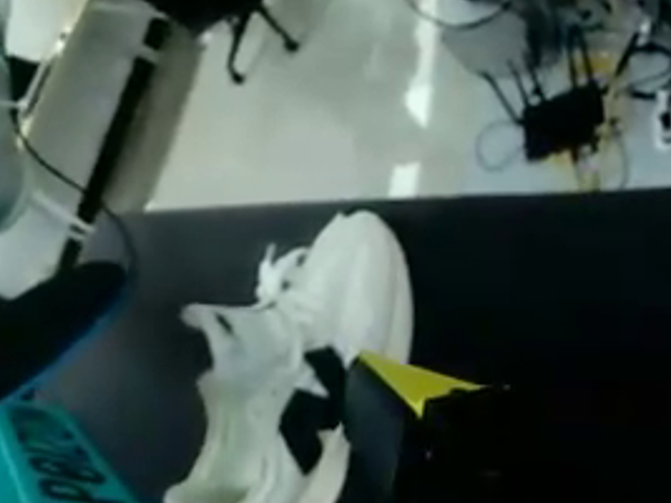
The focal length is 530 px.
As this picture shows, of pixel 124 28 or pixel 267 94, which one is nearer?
pixel 267 94

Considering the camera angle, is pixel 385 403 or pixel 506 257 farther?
pixel 506 257

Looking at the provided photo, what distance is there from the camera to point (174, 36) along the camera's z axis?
129.44 inches

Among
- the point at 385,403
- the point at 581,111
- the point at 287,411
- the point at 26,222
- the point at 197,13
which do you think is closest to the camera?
the point at 385,403

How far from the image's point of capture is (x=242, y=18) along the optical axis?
226.6cm

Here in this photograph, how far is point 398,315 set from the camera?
41.3cm

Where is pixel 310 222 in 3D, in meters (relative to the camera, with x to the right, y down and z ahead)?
(-0.026, -0.030, 0.557)

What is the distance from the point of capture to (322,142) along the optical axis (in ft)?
5.95

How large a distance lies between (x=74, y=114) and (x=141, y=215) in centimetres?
270.8

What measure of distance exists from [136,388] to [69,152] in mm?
2914

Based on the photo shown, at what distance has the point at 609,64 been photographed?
38.99 inches

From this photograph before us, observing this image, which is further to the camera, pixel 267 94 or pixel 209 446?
pixel 267 94

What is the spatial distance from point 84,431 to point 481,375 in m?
0.64

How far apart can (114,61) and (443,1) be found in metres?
2.87

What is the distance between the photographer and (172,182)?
2531mm

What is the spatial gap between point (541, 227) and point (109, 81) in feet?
11.43

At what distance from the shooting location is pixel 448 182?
1.38 meters

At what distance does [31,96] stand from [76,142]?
661 mm

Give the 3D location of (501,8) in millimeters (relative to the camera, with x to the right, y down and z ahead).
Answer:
(369, -459, 974)

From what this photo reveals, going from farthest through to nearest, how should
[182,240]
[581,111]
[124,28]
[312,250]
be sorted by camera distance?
1. [124,28]
2. [581,111]
3. [182,240]
4. [312,250]

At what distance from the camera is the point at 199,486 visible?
39.0 centimetres

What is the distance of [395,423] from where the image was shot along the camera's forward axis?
0.09m

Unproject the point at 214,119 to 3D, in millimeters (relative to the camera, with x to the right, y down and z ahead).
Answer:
(-568, -629, 2431)
